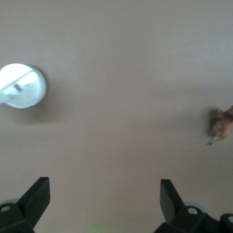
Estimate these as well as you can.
Quick one: depth of the lion statue at (225, 122)? Give it in centimetres. Number only. 50.1
Give me the depth of pixel (116, 181). Give it in centimetres. Number only. 58.9
Pixel (33, 54): more than 90 centimetres from the lens or not? No
